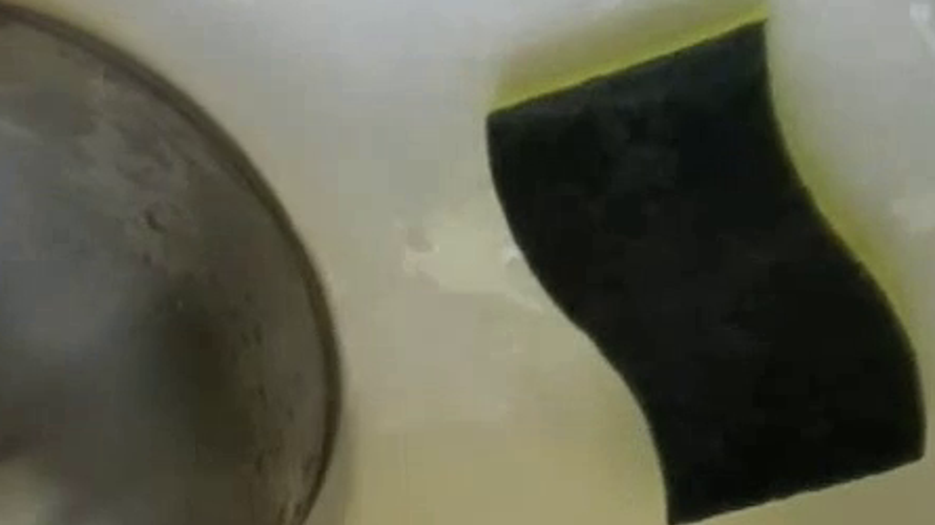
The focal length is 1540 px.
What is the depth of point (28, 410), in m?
0.302
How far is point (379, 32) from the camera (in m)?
0.361
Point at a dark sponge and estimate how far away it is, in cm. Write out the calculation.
Location: (692, 263)
Edge pixels: (611, 74), (807, 491)
Span in pixels = sqrt((807 - 611)^2 + (491 - 74)^2) = 461 px
True span ≈ 11.3 cm
Depth = focal length * true span / span in pixels = 1540 * 11.3 / 461 = 37.7 cm
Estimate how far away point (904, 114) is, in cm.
35.8
